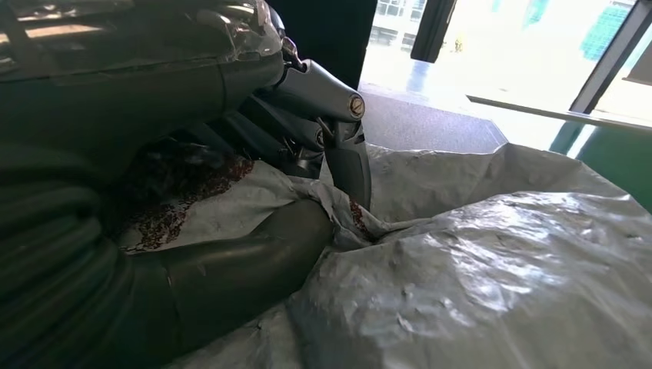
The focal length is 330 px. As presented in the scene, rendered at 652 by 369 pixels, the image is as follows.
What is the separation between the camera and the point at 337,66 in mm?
310

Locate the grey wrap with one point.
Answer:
(477, 261)
